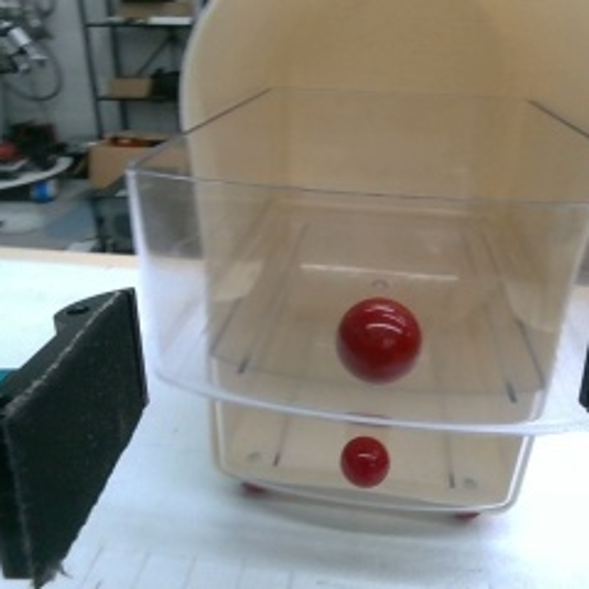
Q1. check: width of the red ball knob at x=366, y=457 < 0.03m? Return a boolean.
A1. true

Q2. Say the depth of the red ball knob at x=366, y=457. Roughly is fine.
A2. It's 0.18m away.

